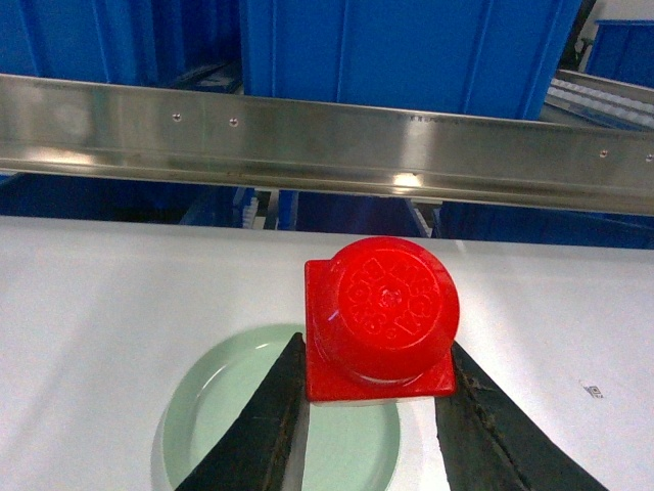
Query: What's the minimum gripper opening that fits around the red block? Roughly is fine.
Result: Somewhere near 3 centimetres.
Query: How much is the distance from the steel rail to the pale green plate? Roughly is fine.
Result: About 26 centimetres apart.
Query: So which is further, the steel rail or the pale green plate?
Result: I'd go with the steel rail.
